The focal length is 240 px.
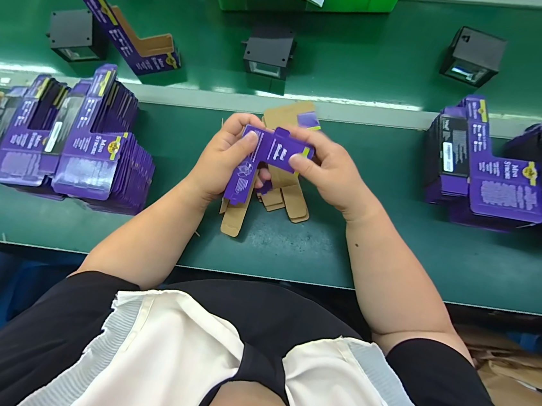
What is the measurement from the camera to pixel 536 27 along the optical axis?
0.786 m

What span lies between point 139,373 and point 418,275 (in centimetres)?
32.1

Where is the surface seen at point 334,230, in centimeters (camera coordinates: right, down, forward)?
(10.6, 4.5, 39.8)

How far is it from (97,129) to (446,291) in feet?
1.983

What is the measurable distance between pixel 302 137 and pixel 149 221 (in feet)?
0.781

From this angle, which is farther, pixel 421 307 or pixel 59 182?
pixel 59 182

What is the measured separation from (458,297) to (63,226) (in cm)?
65.6

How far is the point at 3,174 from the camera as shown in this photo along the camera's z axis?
0.387 meters

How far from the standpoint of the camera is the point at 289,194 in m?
0.403

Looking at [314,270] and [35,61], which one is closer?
[314,270]

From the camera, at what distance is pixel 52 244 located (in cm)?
39.8

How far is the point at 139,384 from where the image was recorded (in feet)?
0.553

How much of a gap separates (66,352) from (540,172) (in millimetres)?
595

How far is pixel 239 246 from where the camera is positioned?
0.397 meters

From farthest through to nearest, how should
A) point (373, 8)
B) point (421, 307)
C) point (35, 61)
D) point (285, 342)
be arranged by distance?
point (35, 61)
point (373, 8)
point (421, 307)
point (285, 342)

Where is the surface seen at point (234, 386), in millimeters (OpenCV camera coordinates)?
(-32, 160, 208)

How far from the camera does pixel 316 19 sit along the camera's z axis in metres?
0.521

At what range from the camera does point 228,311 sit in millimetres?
253

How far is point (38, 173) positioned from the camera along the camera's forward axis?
0.377m

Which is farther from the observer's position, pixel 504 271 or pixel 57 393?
pixel 504 271

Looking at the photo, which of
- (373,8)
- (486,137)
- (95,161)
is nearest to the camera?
(95,161)

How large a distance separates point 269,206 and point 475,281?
1.150ft

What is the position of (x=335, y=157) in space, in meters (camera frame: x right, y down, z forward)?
(0.080, -0.057, 0.300)
